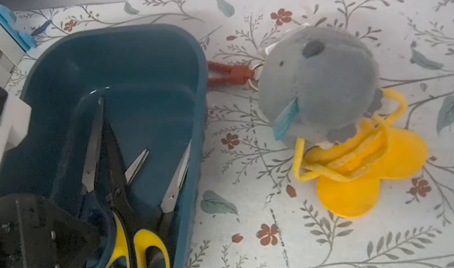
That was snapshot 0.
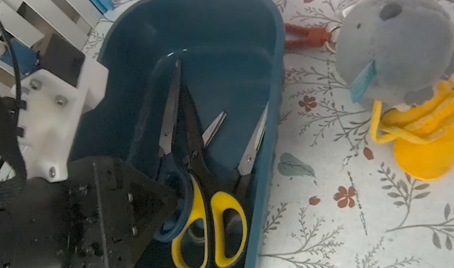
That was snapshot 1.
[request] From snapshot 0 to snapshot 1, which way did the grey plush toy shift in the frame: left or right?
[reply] right
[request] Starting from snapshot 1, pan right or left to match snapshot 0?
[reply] right
